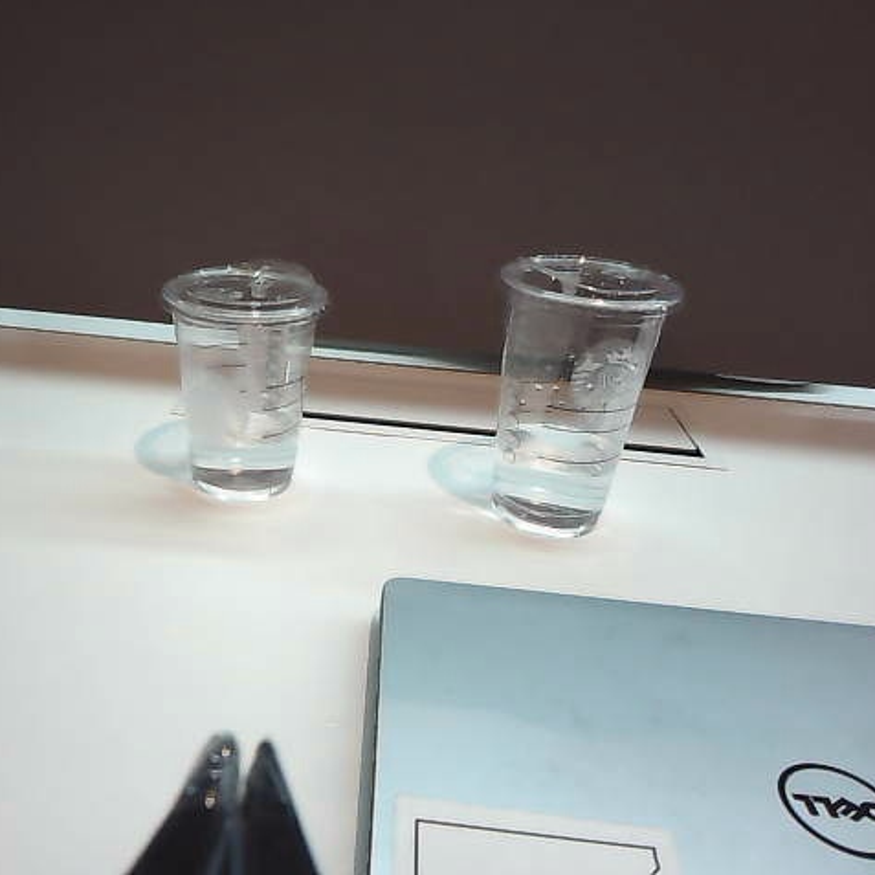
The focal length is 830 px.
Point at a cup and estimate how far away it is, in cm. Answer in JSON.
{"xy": [586, 320], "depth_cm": 42.4}
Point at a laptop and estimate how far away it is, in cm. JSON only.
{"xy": [560, 732], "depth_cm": 31.7}
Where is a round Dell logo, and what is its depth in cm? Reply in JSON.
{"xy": [837, 806], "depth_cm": 29.2}
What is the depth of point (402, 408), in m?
0.66
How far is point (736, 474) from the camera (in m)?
0.58
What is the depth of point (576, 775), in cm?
29.8
